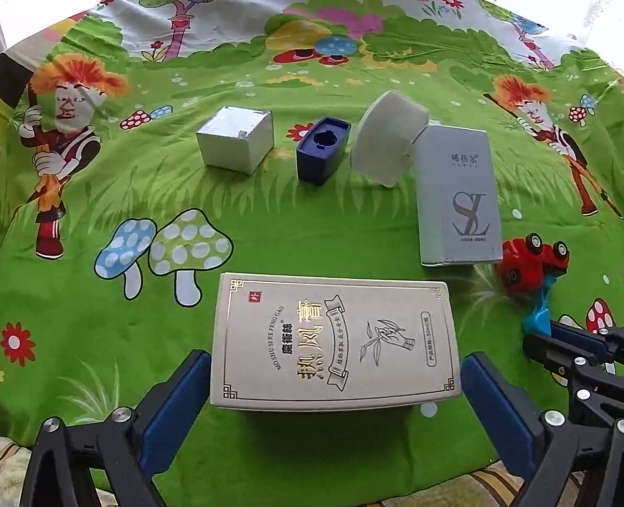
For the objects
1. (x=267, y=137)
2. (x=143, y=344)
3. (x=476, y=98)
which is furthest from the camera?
(x=476, y=98)

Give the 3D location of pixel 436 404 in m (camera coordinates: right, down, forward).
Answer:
(0.067, 0.082, 0.138)

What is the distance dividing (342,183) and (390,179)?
0.035 m

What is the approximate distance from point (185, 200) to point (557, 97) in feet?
1.731

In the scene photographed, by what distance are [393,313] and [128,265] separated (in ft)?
0.546

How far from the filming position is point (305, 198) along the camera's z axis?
0.206 metres

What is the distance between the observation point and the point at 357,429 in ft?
0.433

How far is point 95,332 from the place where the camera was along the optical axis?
146 mm

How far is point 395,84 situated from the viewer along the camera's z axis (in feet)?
0.999

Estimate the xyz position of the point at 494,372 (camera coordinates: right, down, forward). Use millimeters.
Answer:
(63, 41, 83)

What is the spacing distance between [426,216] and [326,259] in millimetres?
66

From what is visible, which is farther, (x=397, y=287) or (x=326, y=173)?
(x=326, y=173)

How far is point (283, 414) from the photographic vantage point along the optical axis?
13.6 cm

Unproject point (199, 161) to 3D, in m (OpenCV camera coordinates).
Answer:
(-0.093, -0.075, 0.224)

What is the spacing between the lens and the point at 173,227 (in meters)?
0.188

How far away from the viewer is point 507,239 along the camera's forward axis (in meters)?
0.194

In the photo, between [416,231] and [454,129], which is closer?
[454,129]

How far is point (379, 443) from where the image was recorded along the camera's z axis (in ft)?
0.420

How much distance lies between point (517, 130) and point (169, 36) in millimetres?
473

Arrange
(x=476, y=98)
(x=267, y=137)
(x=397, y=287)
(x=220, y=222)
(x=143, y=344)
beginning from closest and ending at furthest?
(x=397, y=287) < (x=143, y=344) < (x=220, y=222) < (x=267, y=137) < (x=476, y=98)

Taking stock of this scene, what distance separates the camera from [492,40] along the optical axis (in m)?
0.337

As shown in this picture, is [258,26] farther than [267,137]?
Yes

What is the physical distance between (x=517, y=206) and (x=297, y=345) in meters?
0.224
